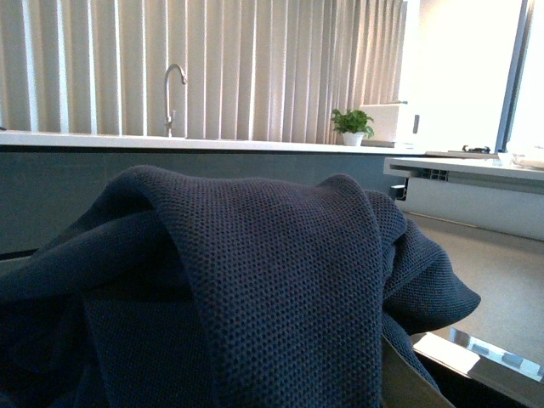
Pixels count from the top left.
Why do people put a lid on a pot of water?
So it boils faster.
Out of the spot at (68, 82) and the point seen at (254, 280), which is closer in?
point seen at (254, 280)
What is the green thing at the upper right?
It is a leafy plant in a white pot.
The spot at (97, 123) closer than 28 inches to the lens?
no
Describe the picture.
A dark blue piece of fabric is bunched up close to the camera, with a kitchen-like counter, a tap, a potted plant and pale curtains behind it.
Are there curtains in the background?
Yes, pale ones.
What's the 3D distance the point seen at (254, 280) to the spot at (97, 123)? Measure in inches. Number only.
69.6
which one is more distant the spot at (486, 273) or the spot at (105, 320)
spot at (486, 273)
